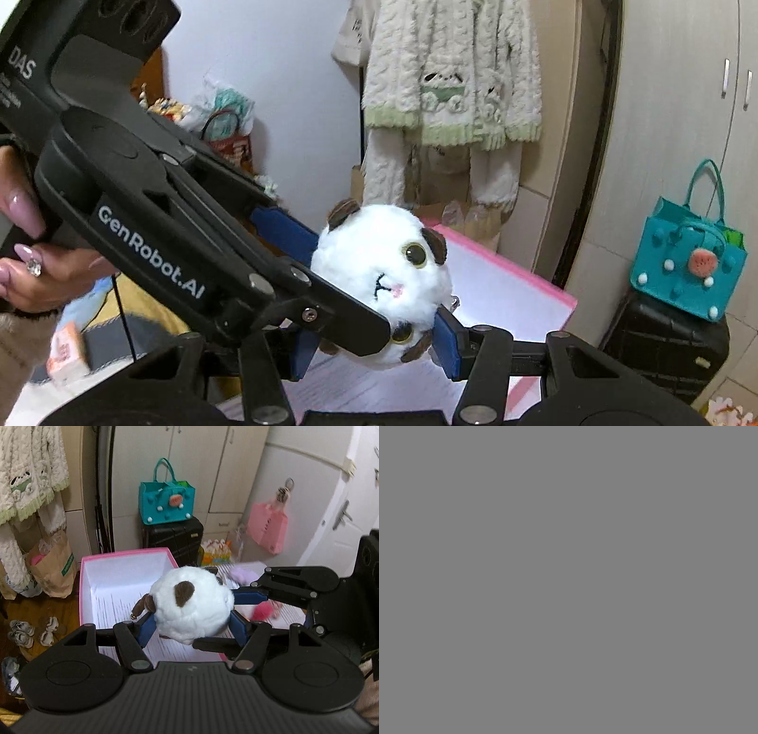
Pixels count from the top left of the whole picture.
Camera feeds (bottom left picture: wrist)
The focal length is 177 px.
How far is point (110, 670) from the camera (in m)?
0.05
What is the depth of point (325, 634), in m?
0.10
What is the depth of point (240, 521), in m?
1.44
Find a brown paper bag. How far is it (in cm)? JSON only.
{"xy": [52, 568], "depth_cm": 75.4}
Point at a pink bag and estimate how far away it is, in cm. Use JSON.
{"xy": [267, 528], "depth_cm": 107.9}
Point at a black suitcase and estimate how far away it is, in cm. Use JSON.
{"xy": [173, 540], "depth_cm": 100.1}
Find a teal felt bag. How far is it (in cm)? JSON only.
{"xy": [166, 502], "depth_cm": 87.1}
